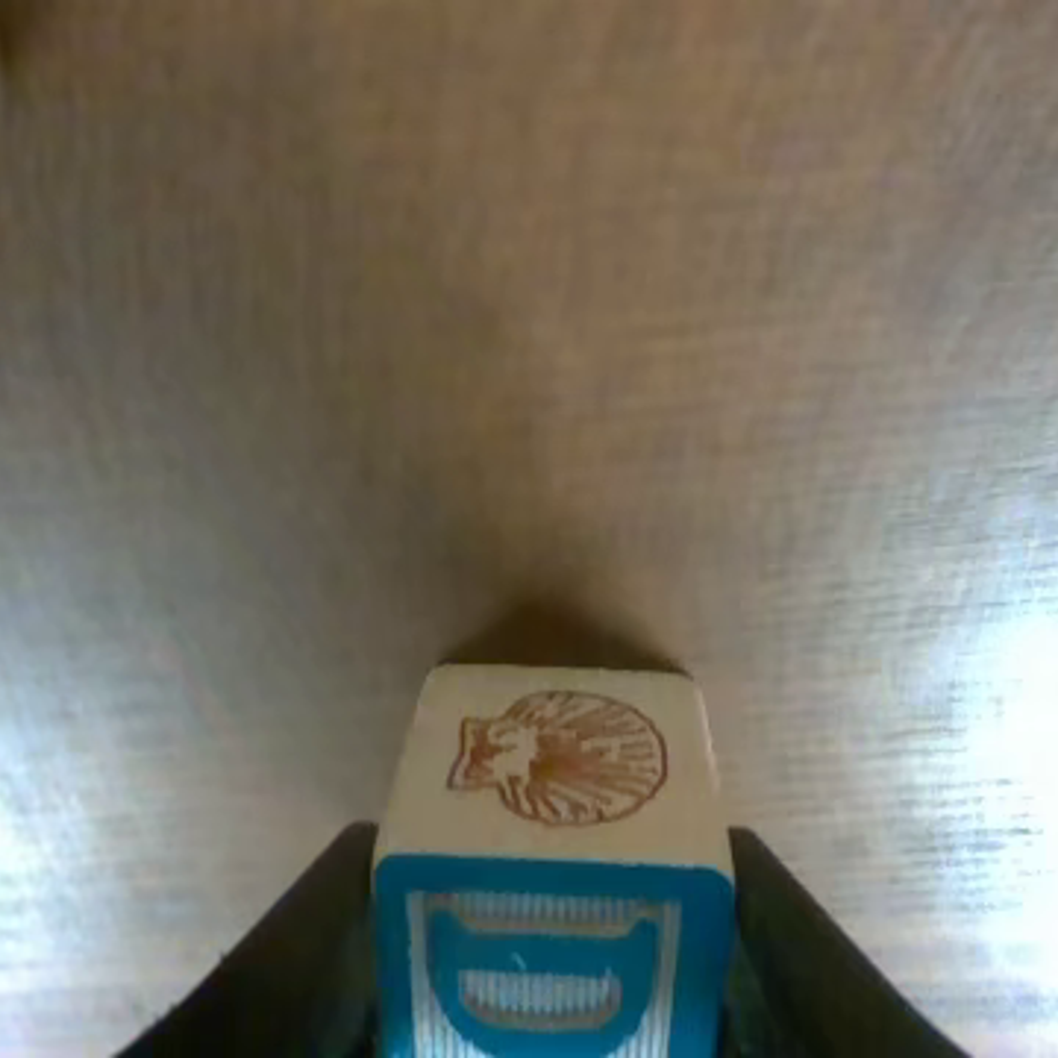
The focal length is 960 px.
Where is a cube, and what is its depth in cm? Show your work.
Position in the image: (556, 880)
Opposite edges: (377, 862), (730, 862)
Size in pixels = 730 − 377 = 353 px
Actual size ≈ 2.8 cm
Depth = focal length × actual size ÷ size in pixels = 960 × 2.8 ÷ 353 = 7.6 cm
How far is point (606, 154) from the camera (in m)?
0.085
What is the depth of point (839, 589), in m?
0.100
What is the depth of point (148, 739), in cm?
11.1
